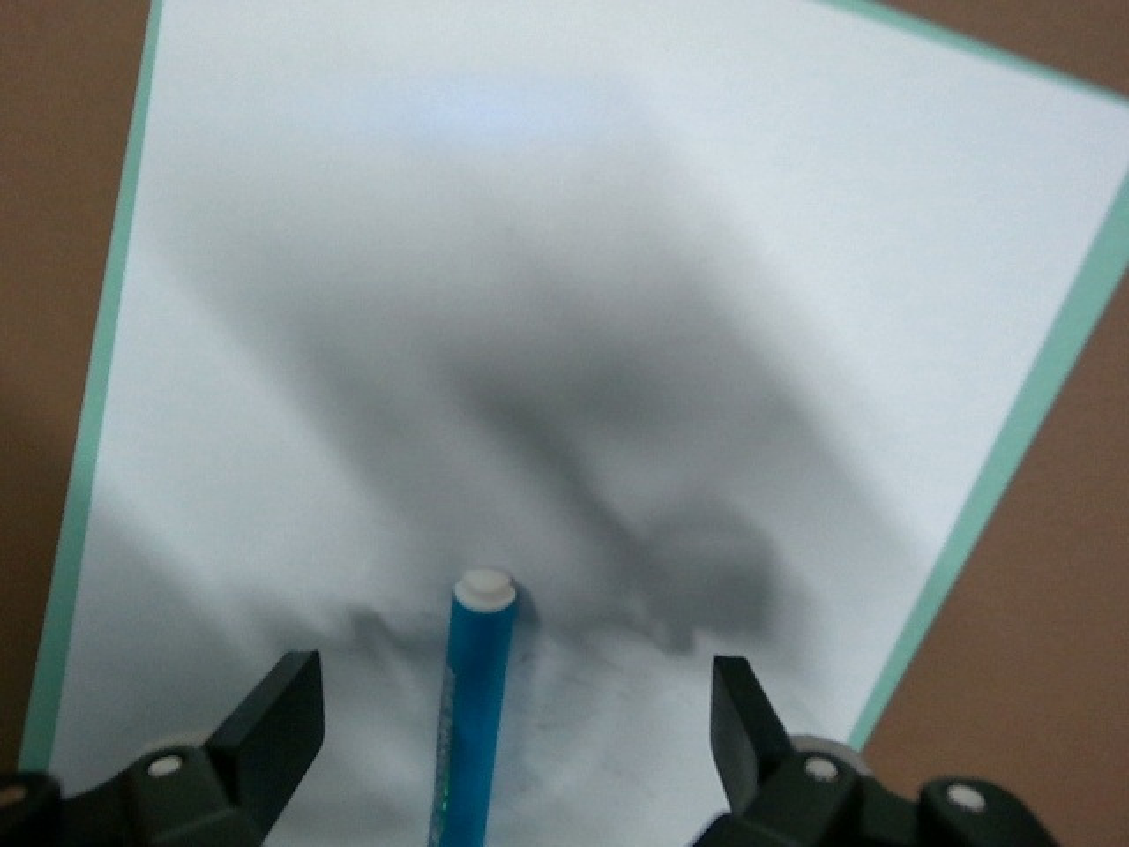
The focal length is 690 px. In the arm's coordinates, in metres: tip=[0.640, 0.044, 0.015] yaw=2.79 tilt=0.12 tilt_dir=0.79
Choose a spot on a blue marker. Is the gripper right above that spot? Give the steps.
Blue marker: pixel (484, 604)
Spot straight below the gripper: (530, 639)
Error right in the picture ~ -0.011 m
Error up in the picture ~ 0.014 m
Picture right, in the arm's axes = (cos(yaw), sin(yaw)) = (cos(2.79), sin(2.79)) = (-0.939, 0.344)
Picture up, in the arm's axes = (-sin(yaw), cos(yaw)) = (-0.344, -0.939)
Move = error right * picture right + error up * picture up = -0.011 * (-0.939, 0.344) + 0.014 * (-0.344, -0.939) = (0.006, -0.017) m
New position = tip + move = (0.640, 0.044) + (0.006, -0.017) = (0.646, 0.027) m
Length of the move = sqrt(0.006**2 + (-0.017)**2) = 0.018 m
Lined up (within 0.02 m)? 0.018 < 0.02, so yes
